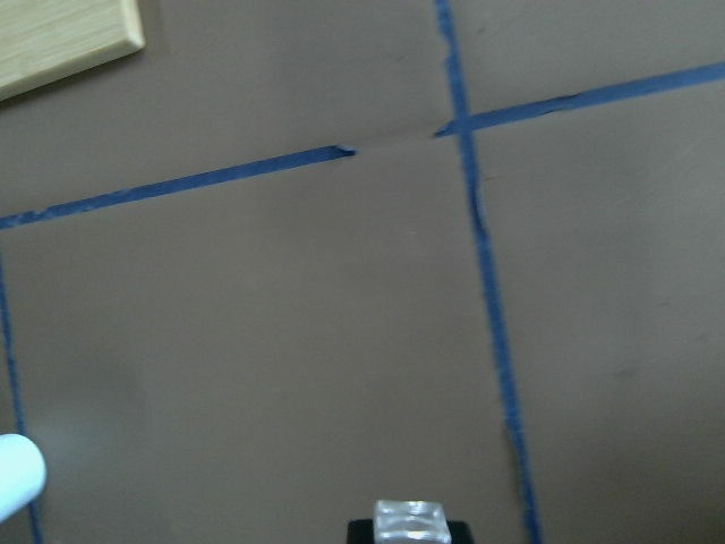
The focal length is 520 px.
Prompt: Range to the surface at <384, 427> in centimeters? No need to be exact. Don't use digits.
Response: Thirty-six centimetres.

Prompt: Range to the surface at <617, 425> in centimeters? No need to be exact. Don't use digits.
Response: Thirty-two centimetres.

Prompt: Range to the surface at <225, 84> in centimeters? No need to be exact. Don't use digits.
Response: Thirty-eight centimetres.

